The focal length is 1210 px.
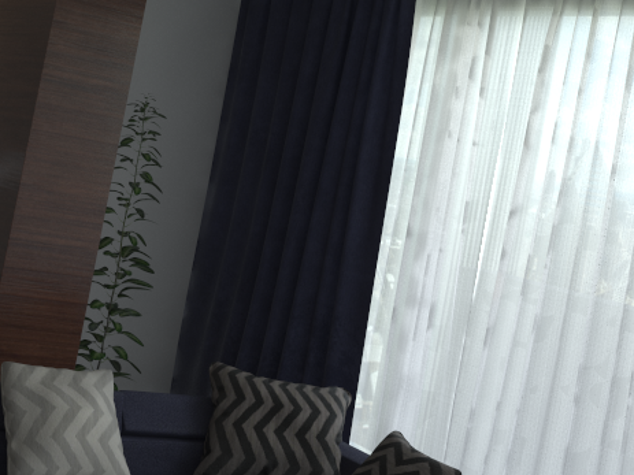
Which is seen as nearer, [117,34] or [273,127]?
[117,34]

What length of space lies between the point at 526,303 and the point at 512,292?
90 millimetres

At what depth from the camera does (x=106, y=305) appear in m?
6.45

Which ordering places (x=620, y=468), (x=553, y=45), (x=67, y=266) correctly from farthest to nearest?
(x=67, y=266)
(x=553, y=45)
(x=620, y=468)

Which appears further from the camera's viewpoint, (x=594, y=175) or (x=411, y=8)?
(x=411, y=8)

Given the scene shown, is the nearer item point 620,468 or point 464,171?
point 620,468

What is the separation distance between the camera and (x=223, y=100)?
7.13 meters

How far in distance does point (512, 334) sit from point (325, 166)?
1.45m

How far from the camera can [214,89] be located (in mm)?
7082

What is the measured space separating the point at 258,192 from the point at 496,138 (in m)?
1.68

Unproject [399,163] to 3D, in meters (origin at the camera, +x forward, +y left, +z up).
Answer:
(5.95, -0.39, 0.36)

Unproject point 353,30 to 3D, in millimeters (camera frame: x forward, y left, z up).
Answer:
(6174, -192, 1054)

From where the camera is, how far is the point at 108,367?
696 cm

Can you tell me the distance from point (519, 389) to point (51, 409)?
2.00m

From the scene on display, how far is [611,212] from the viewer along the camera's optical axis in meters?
4.87

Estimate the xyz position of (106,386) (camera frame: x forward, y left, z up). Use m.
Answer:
(4.57, 0.79, -0.56)

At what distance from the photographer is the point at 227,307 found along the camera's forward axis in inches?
270

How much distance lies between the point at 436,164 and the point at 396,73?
0.51 metres

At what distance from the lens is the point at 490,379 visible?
17.5ft

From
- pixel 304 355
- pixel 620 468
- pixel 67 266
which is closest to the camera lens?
pixel 620 468

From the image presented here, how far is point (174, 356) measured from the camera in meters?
7.21

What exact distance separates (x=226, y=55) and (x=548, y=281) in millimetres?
2768

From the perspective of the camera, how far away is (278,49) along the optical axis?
22.2 ft
